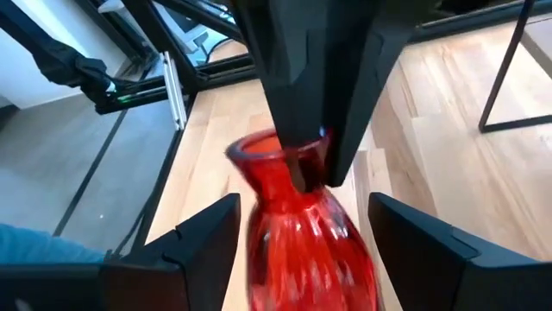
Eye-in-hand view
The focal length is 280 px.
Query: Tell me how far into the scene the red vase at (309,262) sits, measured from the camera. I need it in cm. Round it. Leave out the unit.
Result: 8
